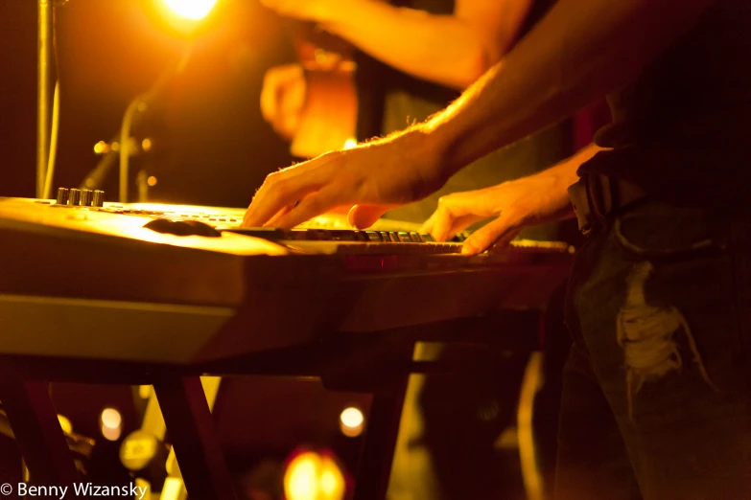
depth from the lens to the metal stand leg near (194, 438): 0.94 meters
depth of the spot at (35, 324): 0.87 meters
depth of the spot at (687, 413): 0.91 meters
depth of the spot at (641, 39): 0.92 meters
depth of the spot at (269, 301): 0.85 meters
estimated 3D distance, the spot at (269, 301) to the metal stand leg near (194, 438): 0.18 meters
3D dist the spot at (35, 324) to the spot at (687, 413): 0.59 meters
